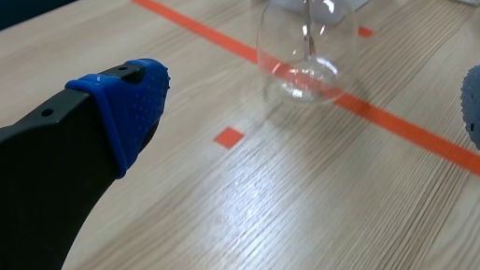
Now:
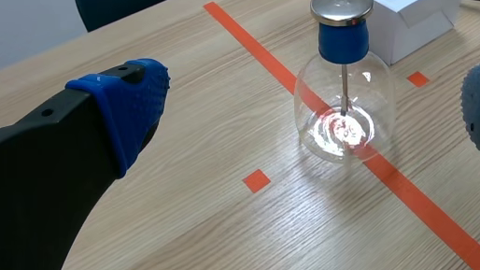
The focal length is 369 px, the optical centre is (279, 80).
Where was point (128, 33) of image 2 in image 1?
[43, 30]
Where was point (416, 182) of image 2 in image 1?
[389, 110]
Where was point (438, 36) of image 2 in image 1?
out of view
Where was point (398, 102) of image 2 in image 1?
[351, 51]
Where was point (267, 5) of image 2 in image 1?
out of view
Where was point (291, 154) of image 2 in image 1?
[260, 108]
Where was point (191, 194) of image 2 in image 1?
[157, 164]
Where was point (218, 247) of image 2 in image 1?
[202, 206]
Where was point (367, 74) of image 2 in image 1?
out of view
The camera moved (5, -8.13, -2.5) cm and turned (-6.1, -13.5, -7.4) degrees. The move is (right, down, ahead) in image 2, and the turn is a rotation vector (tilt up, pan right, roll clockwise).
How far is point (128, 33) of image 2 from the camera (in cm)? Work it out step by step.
In image 1: (43, 30)
Lens distortion: small
With the camera's turn undone = (43, 30) rotated by (6.1, 13.5, 7.4) degrees = (157, -25)
Disparity in y = -25 - 33 = -58 px
Pixels from centre = -25 - 80 = -105 px
Depth = (focal length * move down - pixels from centre * move ahead) / disparity = (369 * (-8.13) - (-105) * (-2.5)) / (-58) = (-2999.97 - 262.5) / (-58) = -3262.47 / (-58) = 56.2 cm
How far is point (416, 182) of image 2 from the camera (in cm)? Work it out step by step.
In image 1: (389, 110)
Lens distortion: small
With the camera's turn undone = (389, 110) rotated by (6.1, 13.5, 7.4) degrees = (489, 93)
Disparity in y = 93 - 182 = -89 px
Pixels from centre = 93 - 80 = 13 px
Depth = (focal length * move down - pixels from centre * move ahead) / disparity = (369 * (-8.13) - 13 * (-2.5)) / (-89) = (-2999.97 - (-32.5)) / (-89) = -2967.47 / (-89) = 33.3 cm
